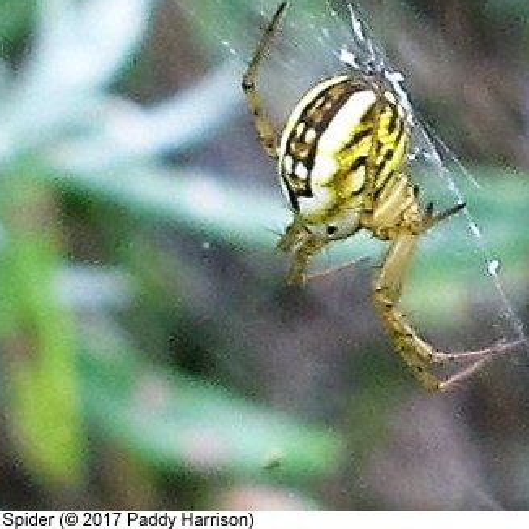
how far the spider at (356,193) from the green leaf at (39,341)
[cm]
Close to 2.0 cm.
